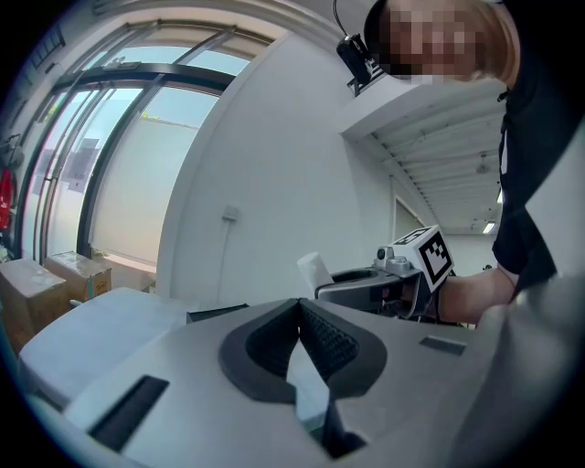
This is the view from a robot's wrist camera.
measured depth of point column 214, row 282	0.76 m.
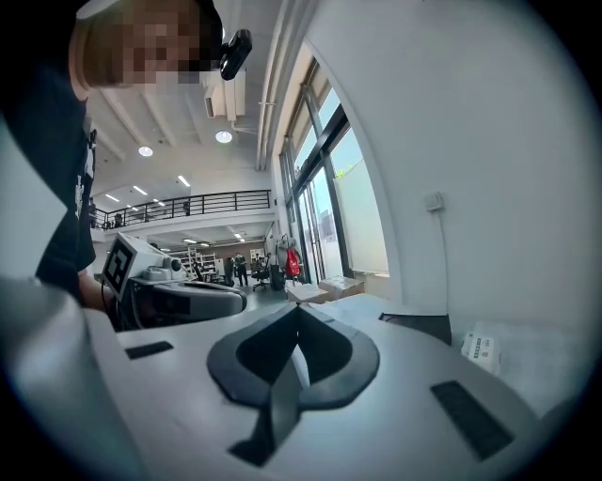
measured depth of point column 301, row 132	3.10 m.
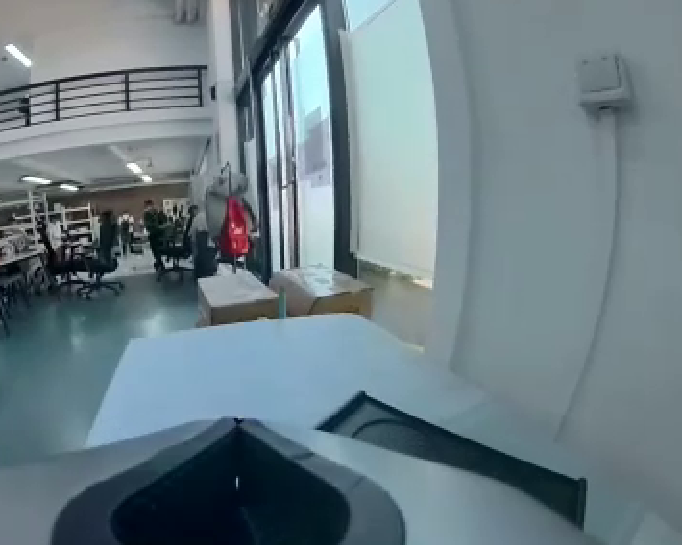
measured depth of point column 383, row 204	1.47 m.
